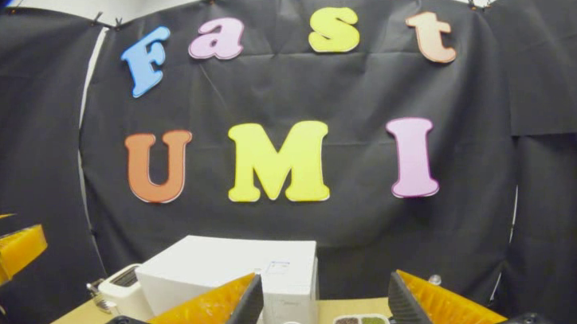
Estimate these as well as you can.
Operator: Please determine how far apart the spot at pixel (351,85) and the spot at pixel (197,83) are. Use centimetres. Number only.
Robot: 57.5
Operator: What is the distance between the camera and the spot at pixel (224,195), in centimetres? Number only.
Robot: 89.0
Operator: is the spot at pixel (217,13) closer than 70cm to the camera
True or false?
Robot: False
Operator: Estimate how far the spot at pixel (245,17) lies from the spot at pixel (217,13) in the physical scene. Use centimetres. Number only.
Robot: 14.0
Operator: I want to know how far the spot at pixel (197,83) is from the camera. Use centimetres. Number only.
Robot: 89.6
